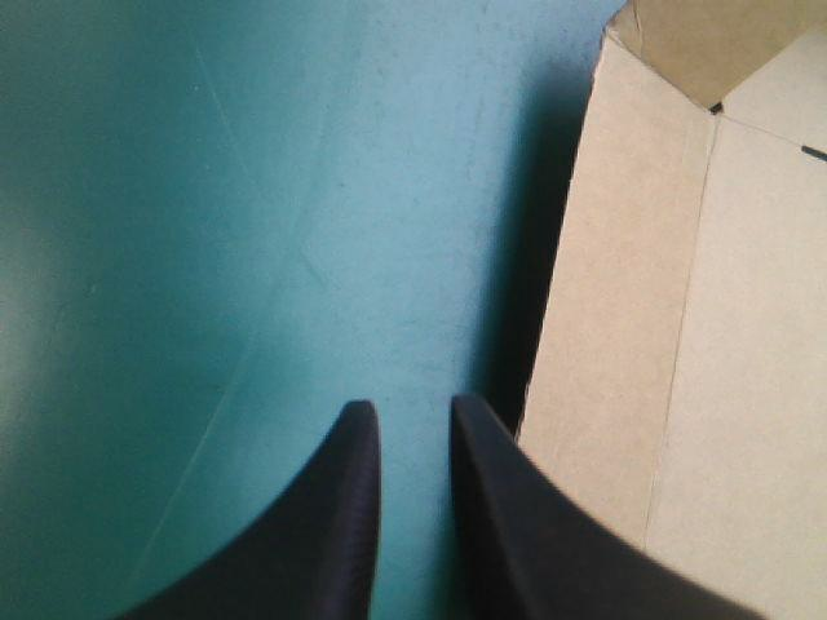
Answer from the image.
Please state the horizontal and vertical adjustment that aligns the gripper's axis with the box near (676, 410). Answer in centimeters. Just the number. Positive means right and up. (14, -11)
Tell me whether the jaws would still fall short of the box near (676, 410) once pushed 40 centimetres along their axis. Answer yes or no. No.
